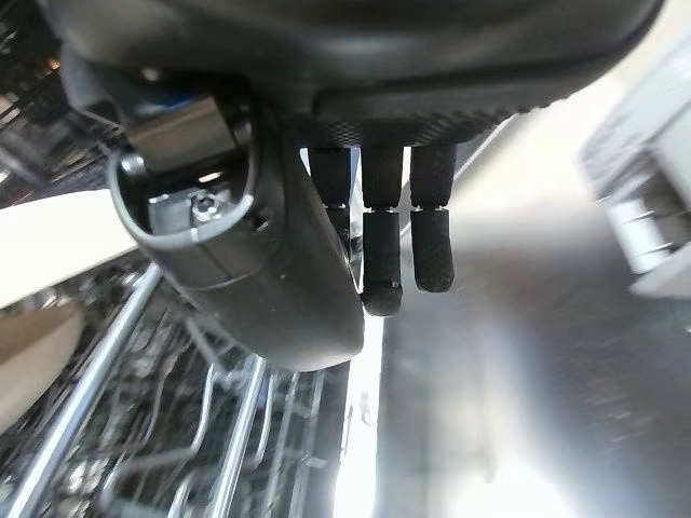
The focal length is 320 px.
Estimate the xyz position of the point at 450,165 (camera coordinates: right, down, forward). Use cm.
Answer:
(4.0, -3.9, 12.3)

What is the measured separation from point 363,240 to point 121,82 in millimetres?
103

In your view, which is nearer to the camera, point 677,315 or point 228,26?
point 228,26

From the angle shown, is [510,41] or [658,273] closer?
[510,41]

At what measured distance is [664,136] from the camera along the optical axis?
14.6 centimetres

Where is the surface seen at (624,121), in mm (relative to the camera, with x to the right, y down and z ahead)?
(146, -77, 171)

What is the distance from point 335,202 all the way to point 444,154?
1.74 inches

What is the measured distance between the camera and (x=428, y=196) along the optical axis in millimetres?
131

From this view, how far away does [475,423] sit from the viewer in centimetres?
25.3

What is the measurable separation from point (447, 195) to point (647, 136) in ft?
0.362

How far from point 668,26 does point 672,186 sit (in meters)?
0.185

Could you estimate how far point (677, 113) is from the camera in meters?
0.142

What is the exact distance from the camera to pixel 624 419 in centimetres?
17.1

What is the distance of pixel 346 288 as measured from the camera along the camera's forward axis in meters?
0.082

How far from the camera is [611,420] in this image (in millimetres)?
176

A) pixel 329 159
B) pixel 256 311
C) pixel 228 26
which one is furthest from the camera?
pixel 329 159

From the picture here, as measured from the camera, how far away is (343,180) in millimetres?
129

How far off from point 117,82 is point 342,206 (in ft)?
0.299

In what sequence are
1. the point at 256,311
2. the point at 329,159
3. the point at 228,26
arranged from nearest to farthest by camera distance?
the point at 228,26 → the point at 256,311 → the point at 329,159

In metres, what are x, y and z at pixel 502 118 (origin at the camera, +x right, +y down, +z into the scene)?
(0.029, -0.028, 0.061)

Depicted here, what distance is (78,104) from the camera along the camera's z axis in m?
0.048

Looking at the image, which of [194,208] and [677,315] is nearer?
[194,208]

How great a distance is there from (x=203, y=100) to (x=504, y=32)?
40 mm
